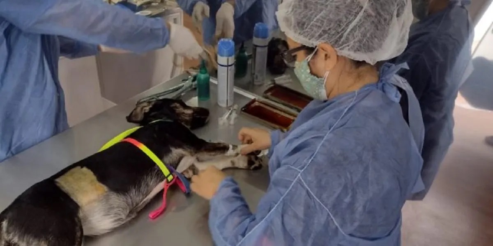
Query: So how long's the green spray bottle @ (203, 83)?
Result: 0.14 m
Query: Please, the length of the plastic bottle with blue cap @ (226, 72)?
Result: 0.22 m
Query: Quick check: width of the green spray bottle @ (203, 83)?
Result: 0.04 m
